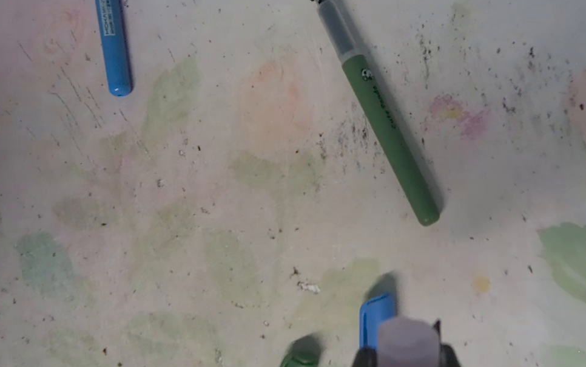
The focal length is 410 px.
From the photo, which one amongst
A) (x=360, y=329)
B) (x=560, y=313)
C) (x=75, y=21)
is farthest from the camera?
(x=75, y=21)

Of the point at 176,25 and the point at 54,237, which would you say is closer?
the point at 176,25

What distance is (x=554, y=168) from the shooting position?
0.155 meters

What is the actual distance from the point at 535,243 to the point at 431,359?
111 mm

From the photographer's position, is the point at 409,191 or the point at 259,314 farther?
the point at 259,314

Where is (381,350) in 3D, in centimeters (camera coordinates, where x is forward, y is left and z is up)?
(8.4, -1.8, -3.1)

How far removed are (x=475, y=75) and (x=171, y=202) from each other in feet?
0.562

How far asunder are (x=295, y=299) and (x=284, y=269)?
0.56 inches

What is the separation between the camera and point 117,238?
263 millimetres

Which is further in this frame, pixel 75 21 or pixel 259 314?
pixel 75 21

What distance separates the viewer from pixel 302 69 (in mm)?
210

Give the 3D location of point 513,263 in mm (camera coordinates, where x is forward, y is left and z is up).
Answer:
(164, -94, -33)

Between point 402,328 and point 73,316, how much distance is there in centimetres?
24.1

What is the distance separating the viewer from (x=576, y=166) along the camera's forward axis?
150 millimetres

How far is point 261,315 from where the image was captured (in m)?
0.221

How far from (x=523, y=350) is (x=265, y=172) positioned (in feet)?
0.467

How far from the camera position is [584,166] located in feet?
0.489

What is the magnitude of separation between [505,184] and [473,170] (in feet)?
0.049

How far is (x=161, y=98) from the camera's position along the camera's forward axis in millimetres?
251

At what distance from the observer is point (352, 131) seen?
0.650 ft

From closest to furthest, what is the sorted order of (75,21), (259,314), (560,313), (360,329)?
1. (560,313)
2. (360,329)
3. (259,314)
4. (75,21)

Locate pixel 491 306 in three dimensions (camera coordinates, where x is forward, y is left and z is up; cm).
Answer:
(16.9, -8.6, -5.1)

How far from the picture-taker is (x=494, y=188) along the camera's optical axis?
167mm
